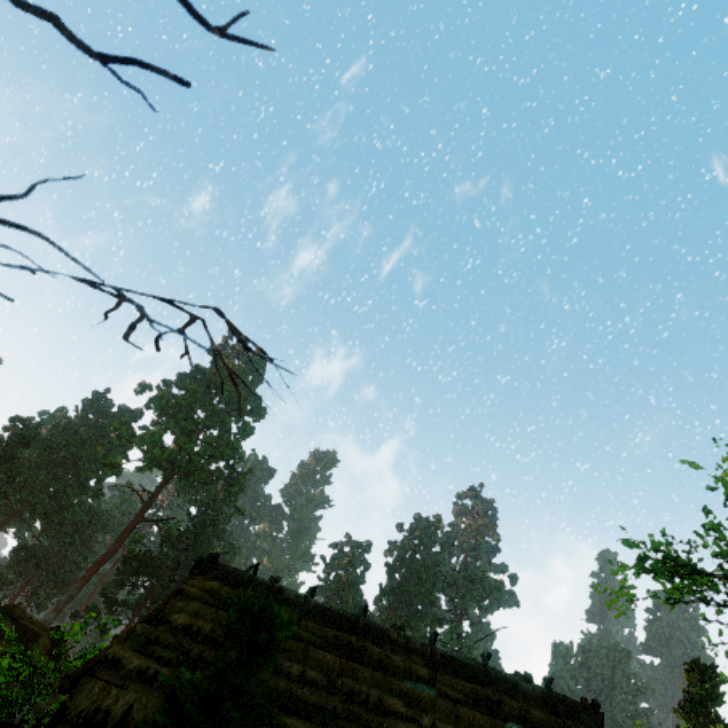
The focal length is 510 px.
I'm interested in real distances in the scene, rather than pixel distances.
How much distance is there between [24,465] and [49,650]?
45875 millimetres

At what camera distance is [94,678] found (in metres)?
9.70

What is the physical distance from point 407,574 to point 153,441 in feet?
125

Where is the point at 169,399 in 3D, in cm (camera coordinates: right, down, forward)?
(-2613, 527, 7022)

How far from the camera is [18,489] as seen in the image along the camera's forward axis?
216 ft

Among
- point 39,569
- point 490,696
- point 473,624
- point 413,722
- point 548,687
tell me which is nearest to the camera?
point 413,722

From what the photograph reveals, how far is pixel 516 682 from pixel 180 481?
5635 centimetres

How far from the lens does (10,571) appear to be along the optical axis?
6319 cm

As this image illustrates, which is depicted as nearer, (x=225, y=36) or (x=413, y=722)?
(x=225, y=36)

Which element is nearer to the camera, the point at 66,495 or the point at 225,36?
the point at 225,36

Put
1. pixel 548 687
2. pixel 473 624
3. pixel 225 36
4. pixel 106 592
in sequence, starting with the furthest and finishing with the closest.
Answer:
1. pixel 473 624
2. pixel 106 592
3. pixel 548 687
4. pixel 225 36

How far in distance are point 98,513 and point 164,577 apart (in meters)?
14.3

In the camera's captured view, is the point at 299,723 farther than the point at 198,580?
No

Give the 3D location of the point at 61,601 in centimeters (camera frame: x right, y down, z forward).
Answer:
(-3283, 2621, 5511)

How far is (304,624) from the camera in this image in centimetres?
1386

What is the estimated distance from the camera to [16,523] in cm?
6656

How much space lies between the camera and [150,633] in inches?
450

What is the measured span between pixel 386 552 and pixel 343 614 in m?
62.1

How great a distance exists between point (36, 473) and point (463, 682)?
70.8 metres

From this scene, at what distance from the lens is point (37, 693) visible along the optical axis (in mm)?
14027

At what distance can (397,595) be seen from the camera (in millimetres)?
67396

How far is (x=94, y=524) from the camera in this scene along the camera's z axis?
222ft

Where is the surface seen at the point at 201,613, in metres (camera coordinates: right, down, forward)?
(-4.14, 6.43, 12.77)
